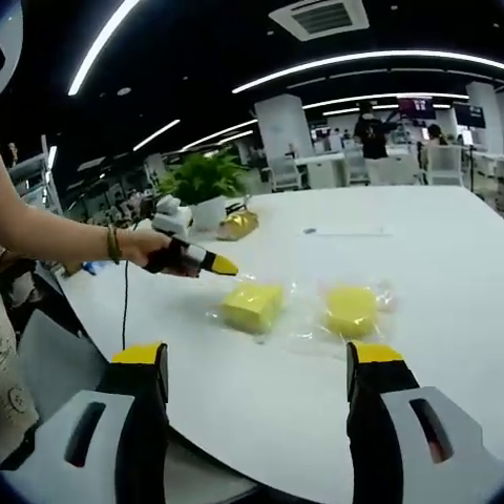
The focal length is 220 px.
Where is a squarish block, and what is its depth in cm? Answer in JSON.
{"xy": [253, 305], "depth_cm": 34.4}
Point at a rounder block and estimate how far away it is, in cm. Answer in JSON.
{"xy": [351, 310], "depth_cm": 27.7}
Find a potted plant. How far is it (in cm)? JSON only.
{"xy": [203, 179], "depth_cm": 81.3}
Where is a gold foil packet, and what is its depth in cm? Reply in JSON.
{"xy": [237, 223], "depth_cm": 74.2}
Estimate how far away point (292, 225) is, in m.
0.748
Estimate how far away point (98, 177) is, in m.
4.347
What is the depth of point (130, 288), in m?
0.602
